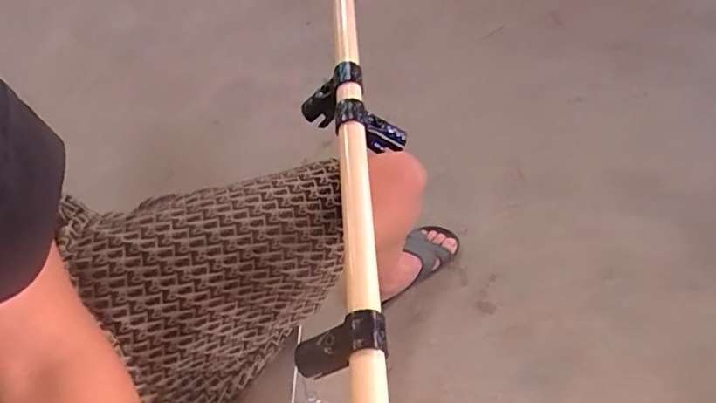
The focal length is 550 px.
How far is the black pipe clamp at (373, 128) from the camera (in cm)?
58.5
